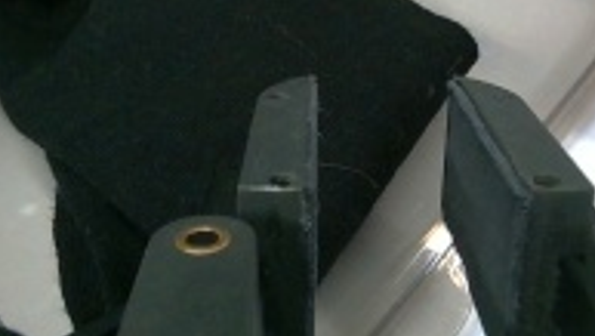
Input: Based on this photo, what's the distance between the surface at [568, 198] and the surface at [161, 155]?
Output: 10 centimeters
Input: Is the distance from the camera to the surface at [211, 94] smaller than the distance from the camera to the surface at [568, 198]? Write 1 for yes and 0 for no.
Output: 0
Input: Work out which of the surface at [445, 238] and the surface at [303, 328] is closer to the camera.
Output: The surface at [303, 328]
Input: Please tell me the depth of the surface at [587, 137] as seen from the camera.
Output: 15 centimeters
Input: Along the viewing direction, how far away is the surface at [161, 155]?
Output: 15 centimeters
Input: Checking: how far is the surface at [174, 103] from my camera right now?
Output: 15 centimeters
